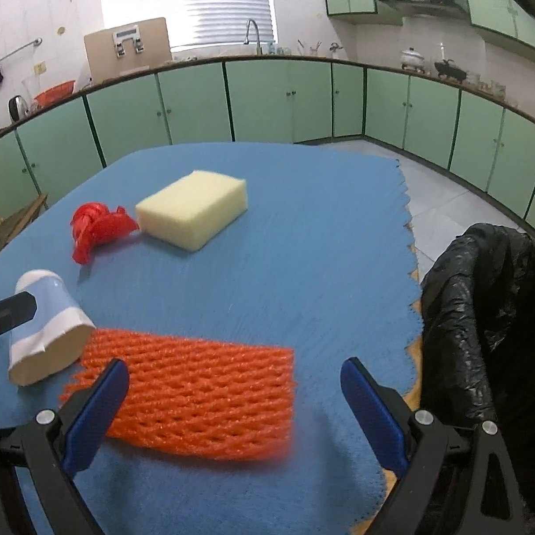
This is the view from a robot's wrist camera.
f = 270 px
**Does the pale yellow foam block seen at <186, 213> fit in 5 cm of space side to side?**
No

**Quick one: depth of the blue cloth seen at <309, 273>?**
20.0 cm

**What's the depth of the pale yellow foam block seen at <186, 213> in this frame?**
21.8 cm

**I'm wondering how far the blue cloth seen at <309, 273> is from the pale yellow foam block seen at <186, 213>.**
11.1 cm

